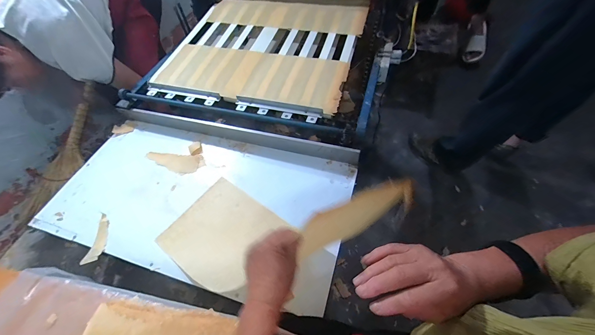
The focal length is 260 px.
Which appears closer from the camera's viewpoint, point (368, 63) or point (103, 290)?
point (103, 290)

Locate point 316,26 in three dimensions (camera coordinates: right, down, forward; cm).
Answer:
(8.3, -61.1, 111.3)

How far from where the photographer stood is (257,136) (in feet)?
2.75

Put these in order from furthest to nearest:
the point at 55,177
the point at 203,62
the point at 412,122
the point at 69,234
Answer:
the point at 412,122 → the point at 55,177 → the point at 203,62 → the point at 69,234

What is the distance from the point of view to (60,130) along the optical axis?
1224 mm

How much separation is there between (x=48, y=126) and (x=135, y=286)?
0.83 metres

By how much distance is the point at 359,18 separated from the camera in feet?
3.36

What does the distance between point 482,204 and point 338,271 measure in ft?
2.24

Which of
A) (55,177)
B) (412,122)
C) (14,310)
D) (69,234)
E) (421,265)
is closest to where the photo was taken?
(421,265)

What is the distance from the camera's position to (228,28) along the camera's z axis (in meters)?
1.12

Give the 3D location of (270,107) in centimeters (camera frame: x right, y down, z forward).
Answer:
(-8.8, -19.3, 82.5)

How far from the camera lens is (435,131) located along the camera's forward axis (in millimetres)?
1382

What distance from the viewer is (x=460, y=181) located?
1.17 m

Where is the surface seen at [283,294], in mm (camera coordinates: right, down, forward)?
(-17, 155, 313)

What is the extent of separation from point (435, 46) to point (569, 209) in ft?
3.07

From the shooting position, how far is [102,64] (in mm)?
976

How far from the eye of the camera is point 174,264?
2.234 feet

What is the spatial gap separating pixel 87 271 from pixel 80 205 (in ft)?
1.27

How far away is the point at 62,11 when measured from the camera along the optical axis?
2.825 ft

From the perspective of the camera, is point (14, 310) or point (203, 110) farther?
point (203, 110)

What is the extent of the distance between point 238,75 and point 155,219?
544mm

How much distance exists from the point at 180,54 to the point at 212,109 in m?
0.35

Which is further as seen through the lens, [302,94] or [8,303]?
[302,94]
